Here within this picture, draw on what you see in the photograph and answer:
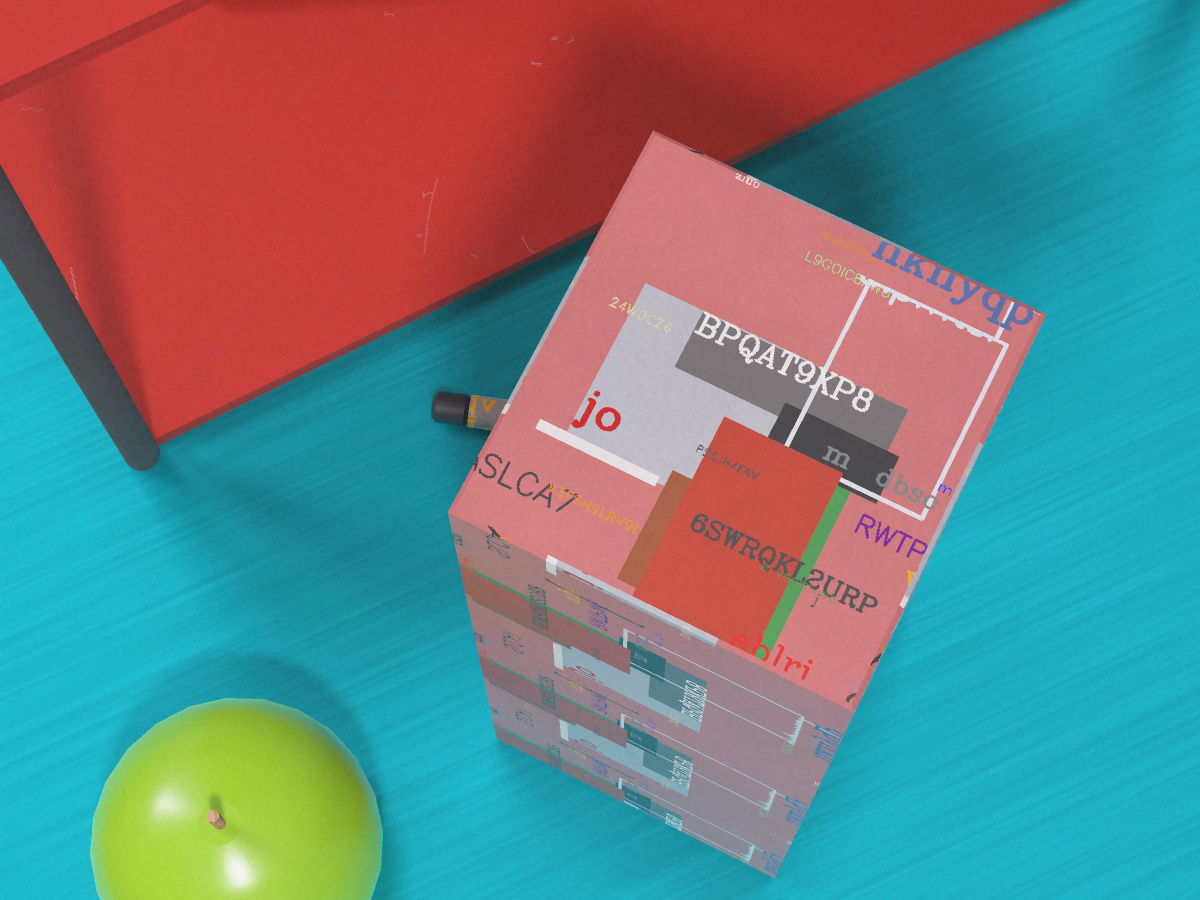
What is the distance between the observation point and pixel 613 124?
0.641 metres

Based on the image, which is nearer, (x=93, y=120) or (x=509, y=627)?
(x=509, y=627)

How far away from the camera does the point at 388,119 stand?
64.1 cm

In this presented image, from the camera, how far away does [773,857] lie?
57.1 centimetres

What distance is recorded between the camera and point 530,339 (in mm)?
632

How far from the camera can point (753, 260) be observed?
1.401 feet

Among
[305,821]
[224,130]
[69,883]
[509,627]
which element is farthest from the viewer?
[224,130]

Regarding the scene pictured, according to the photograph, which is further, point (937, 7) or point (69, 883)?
point (937, 7)

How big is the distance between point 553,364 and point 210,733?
167 mm

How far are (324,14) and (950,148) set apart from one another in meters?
0.152

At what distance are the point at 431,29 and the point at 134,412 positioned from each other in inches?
4.88

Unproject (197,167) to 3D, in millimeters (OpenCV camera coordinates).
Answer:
(-94, -66, 638)

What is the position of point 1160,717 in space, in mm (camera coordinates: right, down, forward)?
(125, 59, 607)

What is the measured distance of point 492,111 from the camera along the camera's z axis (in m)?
0.642

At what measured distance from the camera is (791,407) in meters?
0.420

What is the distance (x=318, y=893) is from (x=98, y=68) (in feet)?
0.696

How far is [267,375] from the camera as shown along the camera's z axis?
624 mm

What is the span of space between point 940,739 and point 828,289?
205 mm

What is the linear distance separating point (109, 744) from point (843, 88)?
8.95 inches

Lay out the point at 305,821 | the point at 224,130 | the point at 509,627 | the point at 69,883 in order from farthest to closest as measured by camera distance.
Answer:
the point at 224,130
the point at 69,883
the point at 305,821
the point at 509,627

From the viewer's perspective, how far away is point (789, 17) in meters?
0.648

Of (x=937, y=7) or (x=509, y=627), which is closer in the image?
(x=509, y=627)

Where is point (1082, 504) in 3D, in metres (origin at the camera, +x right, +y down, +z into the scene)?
(0.110, 0.012, 0.621)
